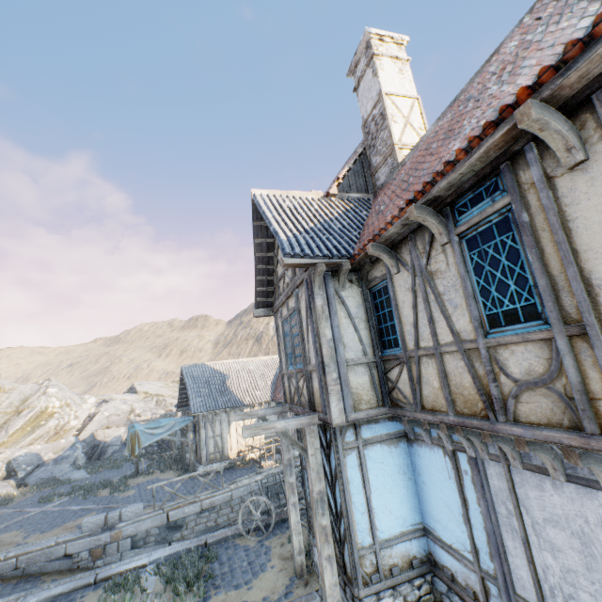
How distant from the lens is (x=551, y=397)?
2.95 m

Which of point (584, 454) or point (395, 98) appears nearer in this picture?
point (584, 454)

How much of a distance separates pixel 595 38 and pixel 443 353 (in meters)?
3.39

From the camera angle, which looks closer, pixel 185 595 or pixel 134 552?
pixel 185 595

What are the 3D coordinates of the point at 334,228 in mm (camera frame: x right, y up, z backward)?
(768, 1677, -6926)

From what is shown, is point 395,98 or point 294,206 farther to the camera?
point 395,98

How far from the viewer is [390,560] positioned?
18.4ft

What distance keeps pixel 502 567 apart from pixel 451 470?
1.26 meters

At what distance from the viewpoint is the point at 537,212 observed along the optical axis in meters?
2.96

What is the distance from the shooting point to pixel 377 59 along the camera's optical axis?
29.6 feet

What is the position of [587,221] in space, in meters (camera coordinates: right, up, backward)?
(2.46, 0.68, -2.58)

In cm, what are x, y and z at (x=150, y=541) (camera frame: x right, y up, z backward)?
(-607, -972, -1218)

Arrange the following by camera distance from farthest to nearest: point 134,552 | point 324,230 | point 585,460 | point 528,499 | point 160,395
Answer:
1. point 160,395
2. point 134,552
3. point 324,230
4. point 528,499
5. point 585,460

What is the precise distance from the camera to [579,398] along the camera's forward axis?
2.69 meters

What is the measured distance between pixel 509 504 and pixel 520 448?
1.34 m

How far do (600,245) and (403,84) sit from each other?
8.97 m

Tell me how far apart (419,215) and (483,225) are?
2.59 feet

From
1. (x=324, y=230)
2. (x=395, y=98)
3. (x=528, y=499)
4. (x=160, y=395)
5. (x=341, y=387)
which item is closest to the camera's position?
(x=528, y=499)

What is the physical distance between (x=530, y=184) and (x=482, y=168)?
618 millimetres

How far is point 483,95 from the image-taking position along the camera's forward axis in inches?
168

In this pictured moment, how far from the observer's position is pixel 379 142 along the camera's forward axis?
9.01m

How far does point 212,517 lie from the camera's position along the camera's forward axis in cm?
1346

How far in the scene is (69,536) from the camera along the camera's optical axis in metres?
11.3
